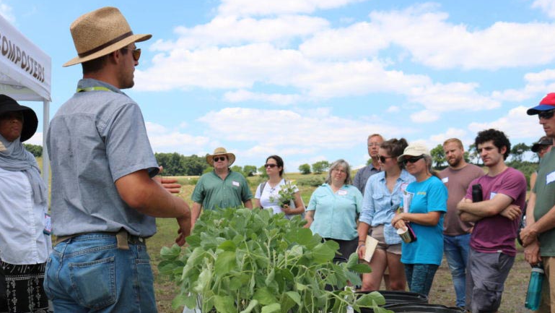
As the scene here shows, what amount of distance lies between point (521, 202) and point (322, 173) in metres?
21.6

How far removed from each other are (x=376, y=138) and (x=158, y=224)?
1406 centimetres

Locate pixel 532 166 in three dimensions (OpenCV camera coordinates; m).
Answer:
(12.42, 0.49, 23.61)

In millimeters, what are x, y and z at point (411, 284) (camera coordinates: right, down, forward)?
(1102, 1054, 3998)

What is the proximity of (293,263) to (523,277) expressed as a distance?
8.52 m

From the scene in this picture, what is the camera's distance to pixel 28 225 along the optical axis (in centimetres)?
327

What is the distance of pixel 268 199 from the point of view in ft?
21.6

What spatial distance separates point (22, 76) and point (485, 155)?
14.2ft

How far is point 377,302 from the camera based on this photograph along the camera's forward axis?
135cm

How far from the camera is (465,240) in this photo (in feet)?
17.6

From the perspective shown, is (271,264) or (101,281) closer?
(271,264)

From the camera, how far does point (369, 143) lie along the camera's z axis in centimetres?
596

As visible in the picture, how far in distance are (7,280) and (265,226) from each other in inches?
96.4

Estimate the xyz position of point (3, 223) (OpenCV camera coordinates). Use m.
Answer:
(-1.81, 0.44, 3.19)

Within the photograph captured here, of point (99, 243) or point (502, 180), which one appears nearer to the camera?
point (99, 243)

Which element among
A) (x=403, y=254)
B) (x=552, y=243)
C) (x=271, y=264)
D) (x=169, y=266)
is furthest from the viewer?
(x=403, y=254)

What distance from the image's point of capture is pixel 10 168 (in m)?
3.28

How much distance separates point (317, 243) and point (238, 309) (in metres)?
0.29

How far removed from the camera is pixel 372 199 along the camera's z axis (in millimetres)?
4759

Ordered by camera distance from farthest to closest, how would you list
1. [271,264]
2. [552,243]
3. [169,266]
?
[552,243] → [169,266] → [271,264]

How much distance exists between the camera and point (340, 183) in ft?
18.3

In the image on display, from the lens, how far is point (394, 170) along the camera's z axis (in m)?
4.71

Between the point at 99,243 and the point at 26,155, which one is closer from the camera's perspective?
the point at 99,243
